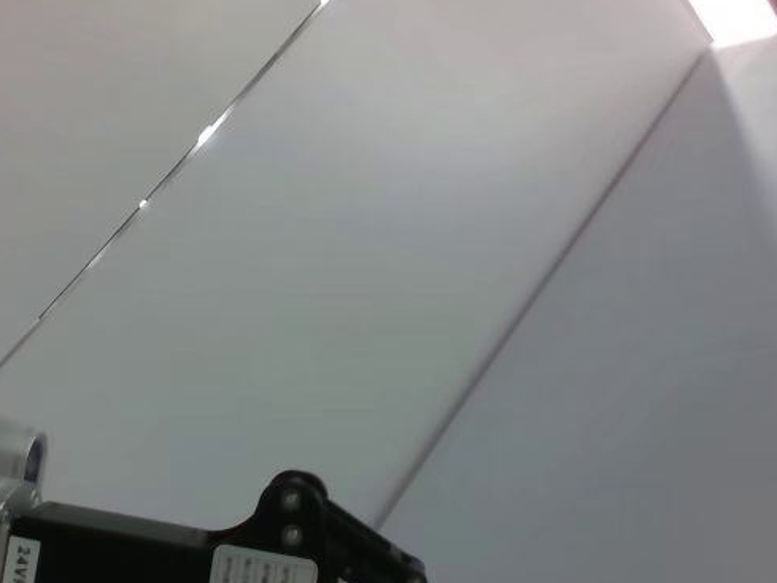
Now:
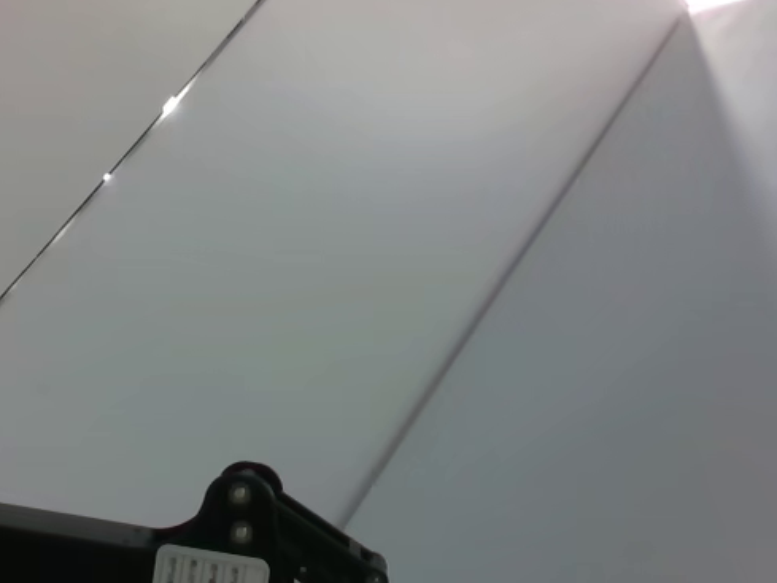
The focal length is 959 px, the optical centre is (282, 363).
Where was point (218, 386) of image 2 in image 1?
[246, 405]
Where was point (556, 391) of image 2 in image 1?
[577, 417]
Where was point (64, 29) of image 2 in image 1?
[107, 59]
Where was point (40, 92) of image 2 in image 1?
[83, 119]
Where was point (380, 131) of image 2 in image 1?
[408, 160]
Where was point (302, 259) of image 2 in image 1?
[330, 283]
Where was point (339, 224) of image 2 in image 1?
[366, 250]
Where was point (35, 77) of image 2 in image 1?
[79, 104]
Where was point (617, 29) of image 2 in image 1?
[641, 64]
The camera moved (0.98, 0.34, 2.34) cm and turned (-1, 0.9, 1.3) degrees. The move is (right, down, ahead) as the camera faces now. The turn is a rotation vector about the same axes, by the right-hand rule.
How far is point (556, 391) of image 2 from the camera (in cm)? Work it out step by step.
Same point in image 1: (577, 417)
Lens distortion: small
Corrected for the turn = (577, 417) rotated by (1, -0.9, -1.3) degrees = (561, 394)
Parallax in x = 561 − 556 = 5 px, too small to triangulate
Depth ≈ 78.9 cm
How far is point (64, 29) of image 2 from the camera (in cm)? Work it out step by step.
Same point in image 1: (107, 59)
Lens distortion: small
Corrected for the turn = (107, 59) rotated by (1, -0.9, -1.3) degrees = (83, 44)
Parallax in x = 83 − 64 = 19 px
Pixels from centre = 83 − 282 = -199 px
Depth = (focal length × move right − pixels from centre × move ahead) / parallax = (959 × 0.98 − (-199) × 2.34) / 19 = (939.82 − (-465.66)) / 19 = 1405.48 / 19 = 74.0 cm
